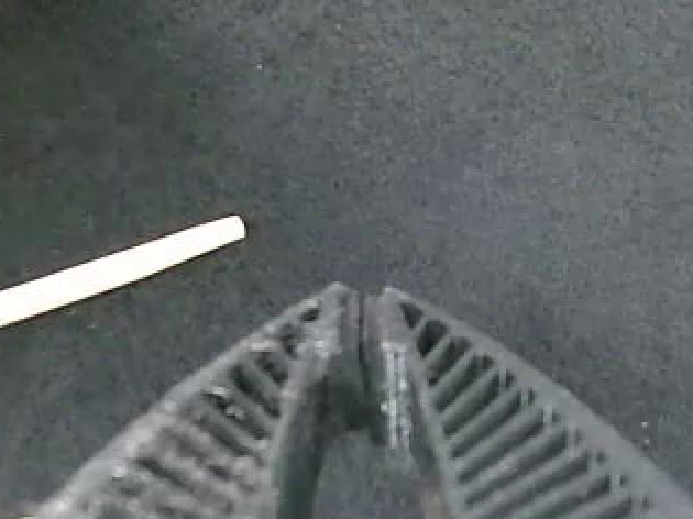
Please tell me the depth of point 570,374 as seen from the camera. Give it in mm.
Looks like 184 millimeters.

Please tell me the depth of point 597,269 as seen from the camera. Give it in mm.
Looks like 192 millimeters.

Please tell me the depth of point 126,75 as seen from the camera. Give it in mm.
Looks like 200 millimeters.

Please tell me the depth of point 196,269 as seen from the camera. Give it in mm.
Looks like 186 millimeters.

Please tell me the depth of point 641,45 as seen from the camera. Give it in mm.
Looks like 213 millimeters.

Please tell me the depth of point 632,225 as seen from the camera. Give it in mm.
Looks like 196 millimeters.

